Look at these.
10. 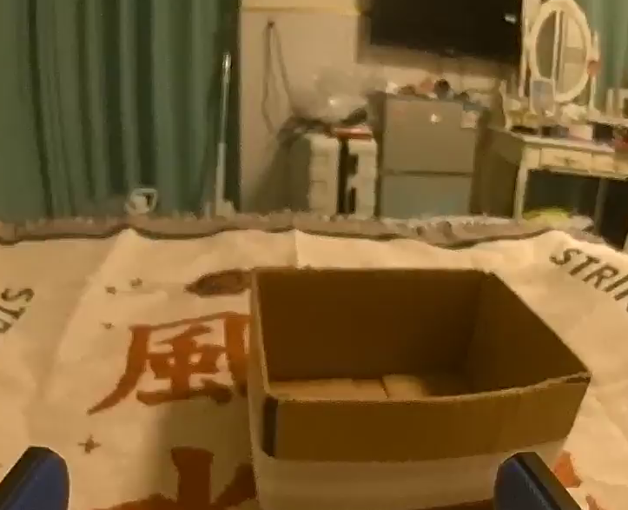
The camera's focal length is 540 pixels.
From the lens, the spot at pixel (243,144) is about 2.26 metres away.
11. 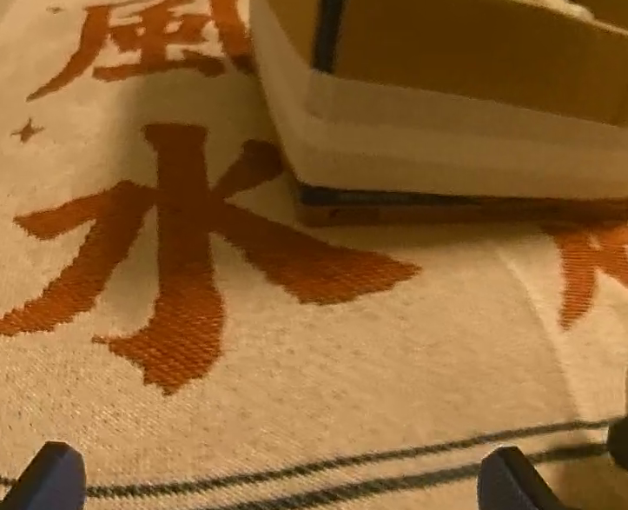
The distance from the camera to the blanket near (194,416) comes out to 0.16 metres.
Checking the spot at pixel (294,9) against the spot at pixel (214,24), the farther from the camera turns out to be the spot at pixel (214,24).
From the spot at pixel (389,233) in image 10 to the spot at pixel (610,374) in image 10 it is 0.41 metres.
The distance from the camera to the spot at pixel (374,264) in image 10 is 0.69 metres.
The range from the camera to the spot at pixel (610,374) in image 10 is 0.45 metres.
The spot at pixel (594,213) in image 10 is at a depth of 2.43 metres.
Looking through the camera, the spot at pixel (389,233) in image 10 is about 0.79 metres away.
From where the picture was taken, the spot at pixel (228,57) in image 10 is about 2.17 metres away.
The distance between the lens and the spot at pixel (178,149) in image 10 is 2.27 metres.
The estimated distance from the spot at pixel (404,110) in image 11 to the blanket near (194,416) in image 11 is 0.13 metres.
